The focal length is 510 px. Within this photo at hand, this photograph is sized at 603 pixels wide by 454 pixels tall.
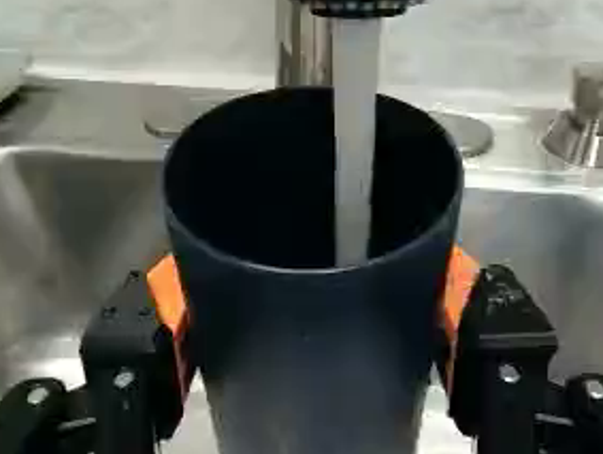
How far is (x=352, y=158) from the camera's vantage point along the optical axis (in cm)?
13.1

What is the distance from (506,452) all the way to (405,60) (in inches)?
14.13

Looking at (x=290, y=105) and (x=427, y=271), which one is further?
(x=290, y=105)

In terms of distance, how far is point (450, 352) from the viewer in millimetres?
146

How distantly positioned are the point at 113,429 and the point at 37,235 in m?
0.331

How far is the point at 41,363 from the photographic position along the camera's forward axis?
446 mm

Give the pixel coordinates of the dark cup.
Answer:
(314, 380)

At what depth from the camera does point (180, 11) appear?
41.8cm

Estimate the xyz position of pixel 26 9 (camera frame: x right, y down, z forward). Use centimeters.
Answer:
(-24.7, -19.5, 43.8)

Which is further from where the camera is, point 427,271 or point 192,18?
point 192,18

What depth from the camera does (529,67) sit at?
15.67 inches

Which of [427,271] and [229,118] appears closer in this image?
[427,271]

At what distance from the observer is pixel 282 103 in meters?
0.145

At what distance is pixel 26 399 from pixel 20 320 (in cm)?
35.2

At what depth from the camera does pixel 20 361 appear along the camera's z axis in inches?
17.34

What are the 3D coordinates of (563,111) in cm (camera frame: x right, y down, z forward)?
(19.0, -8.3, 35.7)

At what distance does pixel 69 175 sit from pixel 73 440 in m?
0.291

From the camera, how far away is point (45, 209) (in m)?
0.391
